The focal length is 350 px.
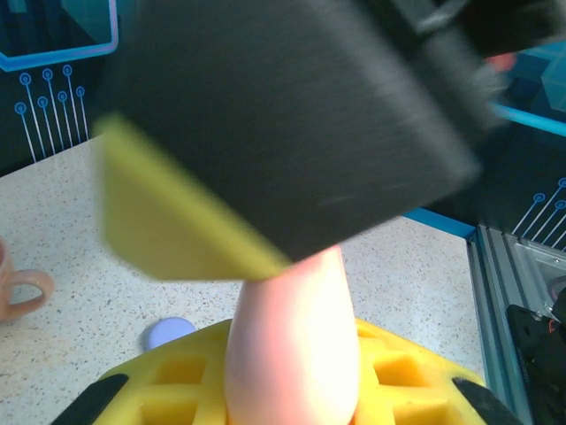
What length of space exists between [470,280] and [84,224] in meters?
0.564

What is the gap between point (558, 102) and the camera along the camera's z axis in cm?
52.3

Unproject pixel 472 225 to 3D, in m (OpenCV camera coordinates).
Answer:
(0.371, 0.026, 0.668)

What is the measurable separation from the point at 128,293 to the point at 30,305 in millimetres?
93

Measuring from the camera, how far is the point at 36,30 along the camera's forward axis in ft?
1.616

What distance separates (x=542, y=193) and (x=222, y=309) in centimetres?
58.0

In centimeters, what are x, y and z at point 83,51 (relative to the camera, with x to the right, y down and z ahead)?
(-33.6, -27.0, 57.4)

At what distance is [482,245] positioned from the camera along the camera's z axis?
613mm

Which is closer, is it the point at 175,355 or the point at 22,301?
the point at 175,355

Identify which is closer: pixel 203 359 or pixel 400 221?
pixel 203 359

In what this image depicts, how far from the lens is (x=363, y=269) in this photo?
1.631ft

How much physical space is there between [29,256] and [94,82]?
0.359 metres

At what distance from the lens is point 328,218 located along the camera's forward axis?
2.06 inches

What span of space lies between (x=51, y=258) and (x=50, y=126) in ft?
0.908

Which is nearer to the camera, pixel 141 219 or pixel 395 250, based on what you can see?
pixel 141 219

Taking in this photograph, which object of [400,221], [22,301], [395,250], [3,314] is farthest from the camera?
[400,221]

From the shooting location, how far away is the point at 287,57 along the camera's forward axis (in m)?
0.045

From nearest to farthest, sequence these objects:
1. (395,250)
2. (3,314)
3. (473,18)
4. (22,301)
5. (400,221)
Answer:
1. (473,18)
2. (3,314)
3. (22,301)
4. (395,250)
5. (400,221)

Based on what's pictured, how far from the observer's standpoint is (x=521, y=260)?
58.8 centimetres

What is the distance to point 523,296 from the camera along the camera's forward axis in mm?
516

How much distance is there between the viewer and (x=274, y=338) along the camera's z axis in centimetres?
5.4

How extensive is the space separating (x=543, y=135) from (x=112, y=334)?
0.680m

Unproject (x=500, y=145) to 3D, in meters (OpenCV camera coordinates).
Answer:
(0.372, -0.114, 0.585)
